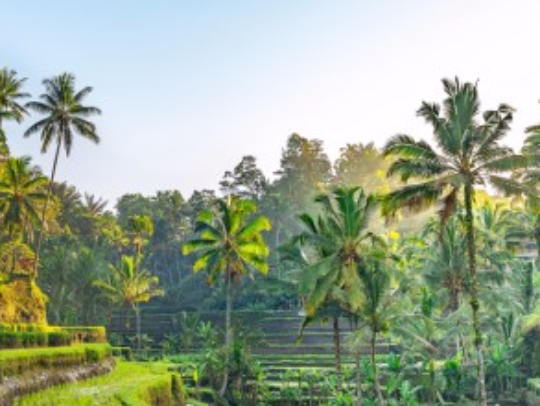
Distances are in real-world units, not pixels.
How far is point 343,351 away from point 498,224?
15791mm

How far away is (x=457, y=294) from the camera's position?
3102cm

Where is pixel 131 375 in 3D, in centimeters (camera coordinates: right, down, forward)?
(-489, 612, 2121)

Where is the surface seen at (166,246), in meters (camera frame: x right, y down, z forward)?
(-12.77, 5.39, 75.38)

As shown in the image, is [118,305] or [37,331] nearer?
[37,331]

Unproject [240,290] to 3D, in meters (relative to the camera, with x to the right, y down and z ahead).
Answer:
(-2.86, 8.20, 57.63)

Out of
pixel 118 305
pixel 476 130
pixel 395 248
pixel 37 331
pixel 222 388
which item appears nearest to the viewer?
pixel 476 130

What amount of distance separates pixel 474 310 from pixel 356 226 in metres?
4.97

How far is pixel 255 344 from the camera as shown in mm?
41648

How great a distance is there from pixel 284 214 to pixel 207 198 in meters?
10.0

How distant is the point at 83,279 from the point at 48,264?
3077 mm

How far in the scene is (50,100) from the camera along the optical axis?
36459 mm

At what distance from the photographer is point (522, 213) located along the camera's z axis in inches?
2032

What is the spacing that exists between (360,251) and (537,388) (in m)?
11.7

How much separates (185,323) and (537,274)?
24.8 meters

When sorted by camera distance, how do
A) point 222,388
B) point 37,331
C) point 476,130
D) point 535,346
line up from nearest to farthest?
1. point 476,130
2. point 37,331
3. point 222,388
4. point 535,346

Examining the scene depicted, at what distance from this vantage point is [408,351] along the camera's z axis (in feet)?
96.2

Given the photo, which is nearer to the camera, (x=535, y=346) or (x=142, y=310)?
(x=535, y=346)

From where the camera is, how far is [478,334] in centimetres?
1936

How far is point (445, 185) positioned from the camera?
20488 millimetres

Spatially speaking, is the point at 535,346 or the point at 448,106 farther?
the point at 535,346

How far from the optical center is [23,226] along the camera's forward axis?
132ft

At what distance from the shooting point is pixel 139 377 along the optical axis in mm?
20080
